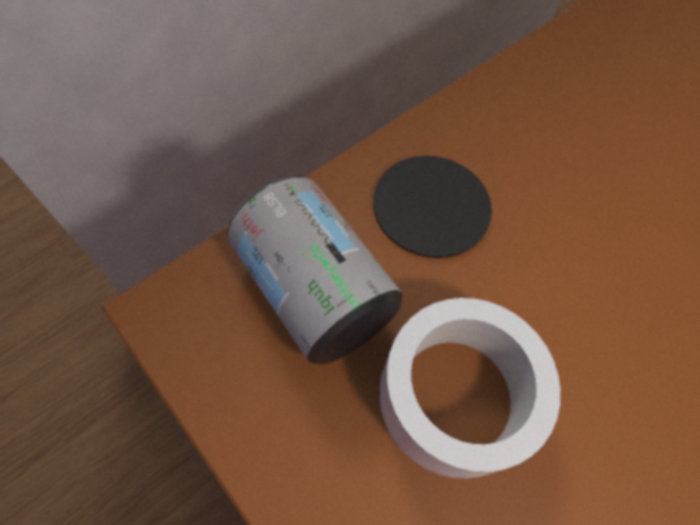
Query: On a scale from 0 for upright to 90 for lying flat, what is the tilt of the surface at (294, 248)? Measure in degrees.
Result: 73 degrees.
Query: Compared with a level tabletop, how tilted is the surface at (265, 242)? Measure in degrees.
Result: 38 degrees.
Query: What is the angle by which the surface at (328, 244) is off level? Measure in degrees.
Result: 13 degrees.
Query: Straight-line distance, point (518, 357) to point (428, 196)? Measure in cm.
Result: 15.3 cm.
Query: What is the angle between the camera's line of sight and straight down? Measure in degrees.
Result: 27 degrees.
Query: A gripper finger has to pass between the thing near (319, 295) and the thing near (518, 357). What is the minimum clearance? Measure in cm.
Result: 1.2 cm.
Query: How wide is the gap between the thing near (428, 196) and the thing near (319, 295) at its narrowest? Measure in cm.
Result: 4.3 cm.
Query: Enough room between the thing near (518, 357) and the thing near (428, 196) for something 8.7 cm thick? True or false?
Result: False.
